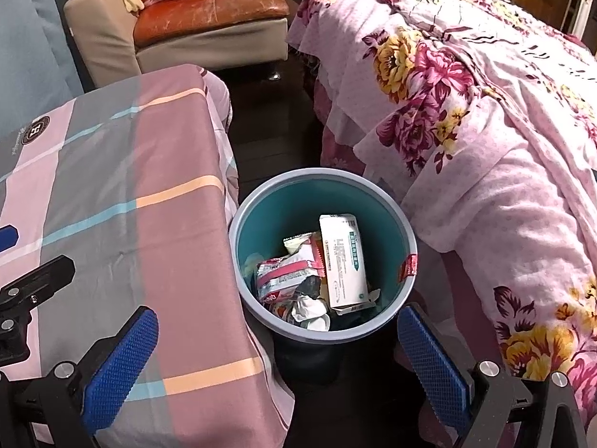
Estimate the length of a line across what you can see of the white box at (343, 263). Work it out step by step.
True size: about 14.3 cm
Opposite edges: (330, 215), (356, 310)
Apparent size = sqrt((356 - 330)^2 + (310 - 215)^2) = 98 px
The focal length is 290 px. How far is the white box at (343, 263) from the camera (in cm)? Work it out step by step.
Depth = focal length * true size / apparent size = 290 * 14.3 / 98 = 42.3 cm
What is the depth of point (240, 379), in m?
0.22
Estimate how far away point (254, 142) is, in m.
1.10
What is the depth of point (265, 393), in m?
0.23
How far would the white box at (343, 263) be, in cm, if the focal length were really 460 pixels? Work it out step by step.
Depth = focal length * true size / apparent size = 460 * 14.3 / 98 = 67.1 cm
